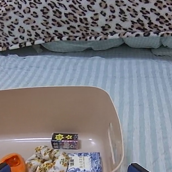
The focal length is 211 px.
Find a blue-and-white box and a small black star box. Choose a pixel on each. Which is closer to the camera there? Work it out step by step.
Blue-and-white box: at (84, 164), depth ~ 34.5 cm
Small black star box: at (65, 140), depth ~ 38.9 cm
Comparison: 34.5 < 38.9
Answer: blue-and-white box
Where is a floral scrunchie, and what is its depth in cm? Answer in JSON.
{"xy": [49, 160], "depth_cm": 35.2}
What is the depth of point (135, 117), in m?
0.451
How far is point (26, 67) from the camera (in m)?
0.654
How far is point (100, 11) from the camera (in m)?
0.592
